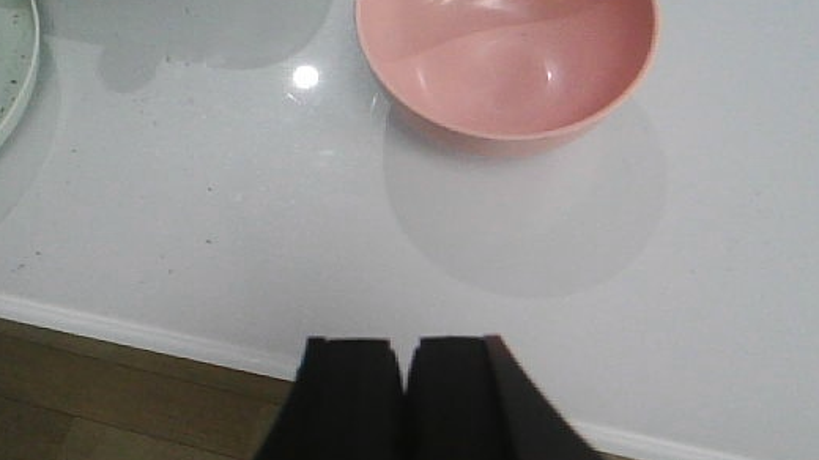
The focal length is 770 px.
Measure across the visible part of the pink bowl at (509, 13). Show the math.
Physical size: about 13.5 cm
Edges: (356, 18), (655, 18)
Size in the image = 655 - 356 = 299 px
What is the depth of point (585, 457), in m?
0.08
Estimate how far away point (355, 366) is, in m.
0.10
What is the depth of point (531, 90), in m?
0.39
